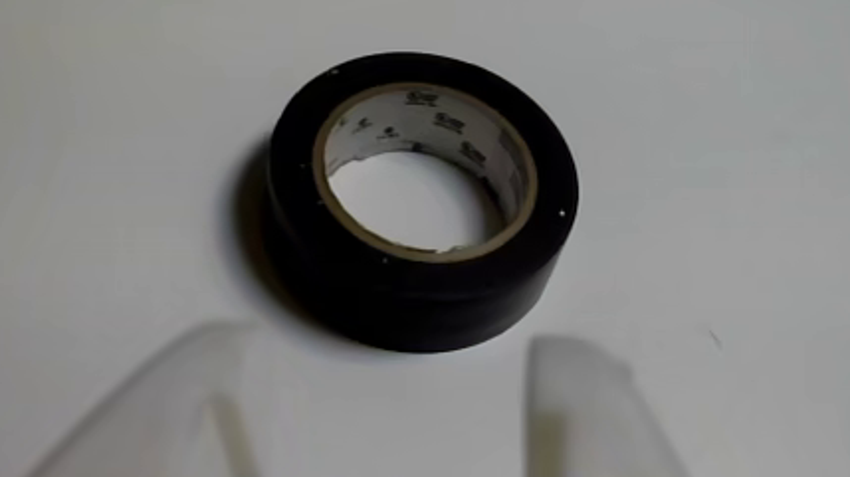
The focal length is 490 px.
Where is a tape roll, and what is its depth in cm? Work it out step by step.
Position in the image: (415, 274)
Opposite edges: (272, 135), (551, 267)
Apparent span = √((551 − 272)² + (267 − 135)²) = 309 px
True span ≈ 14.7 cm
Depth = focal length × true span ÷ apparent span = 490 × 14.7 ÷ 309 = 23.3 cm
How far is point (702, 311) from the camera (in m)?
0.28
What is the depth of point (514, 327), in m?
0.26
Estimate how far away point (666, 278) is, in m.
0.28
